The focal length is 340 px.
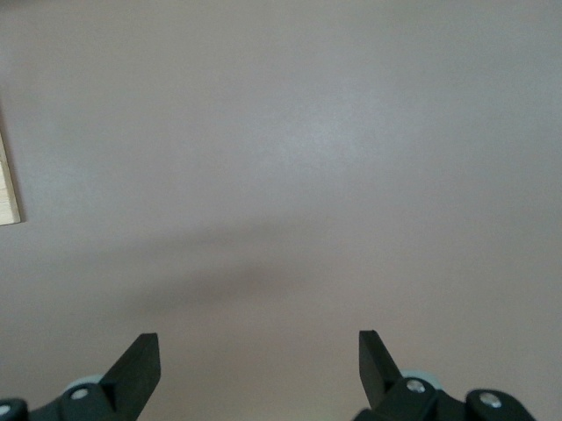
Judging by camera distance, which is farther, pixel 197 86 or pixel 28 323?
pixel 28 323

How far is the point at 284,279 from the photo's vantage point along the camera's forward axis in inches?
25.02

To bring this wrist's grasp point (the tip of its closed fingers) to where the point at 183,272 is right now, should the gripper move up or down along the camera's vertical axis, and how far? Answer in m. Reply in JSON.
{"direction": "down", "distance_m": 0.053}

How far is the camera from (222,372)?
65.5cm

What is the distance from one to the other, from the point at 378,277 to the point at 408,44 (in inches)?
16.61

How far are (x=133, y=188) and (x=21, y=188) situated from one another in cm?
20.5

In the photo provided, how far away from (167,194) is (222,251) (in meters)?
0.145

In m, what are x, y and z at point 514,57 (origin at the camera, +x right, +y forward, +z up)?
(0.407, 0.593, 0.273)

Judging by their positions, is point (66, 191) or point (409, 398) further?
point (66, 191)

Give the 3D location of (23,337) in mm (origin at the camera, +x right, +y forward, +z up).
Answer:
(-497, 644, -240)

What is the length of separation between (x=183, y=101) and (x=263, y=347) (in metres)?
0.480

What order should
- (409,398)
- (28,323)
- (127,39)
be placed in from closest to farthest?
(409,398)
(127,39)
(28,323)

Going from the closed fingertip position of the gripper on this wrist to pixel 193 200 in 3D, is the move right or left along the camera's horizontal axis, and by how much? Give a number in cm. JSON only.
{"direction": "left", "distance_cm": 15.2}

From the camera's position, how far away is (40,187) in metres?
0.614

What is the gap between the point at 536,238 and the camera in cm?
62.9

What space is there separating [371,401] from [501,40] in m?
0.687

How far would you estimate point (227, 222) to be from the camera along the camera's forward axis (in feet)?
2.045

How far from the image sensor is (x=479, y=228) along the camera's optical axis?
2.056ft

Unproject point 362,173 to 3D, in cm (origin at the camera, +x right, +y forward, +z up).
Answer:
(14.3, 61.5, 7.0)

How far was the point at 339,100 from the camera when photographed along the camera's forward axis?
0.601m

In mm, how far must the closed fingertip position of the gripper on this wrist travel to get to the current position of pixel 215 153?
488

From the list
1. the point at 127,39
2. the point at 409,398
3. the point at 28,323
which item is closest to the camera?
the point at 409,398

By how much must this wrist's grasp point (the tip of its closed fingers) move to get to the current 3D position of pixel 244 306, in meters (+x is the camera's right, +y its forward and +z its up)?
(-0.062, 0.477, -0.119)

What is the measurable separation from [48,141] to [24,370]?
0.443 metres

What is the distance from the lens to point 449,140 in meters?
0.609

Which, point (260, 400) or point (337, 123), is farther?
point (260, 400)

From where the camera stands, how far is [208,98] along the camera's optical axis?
599mm
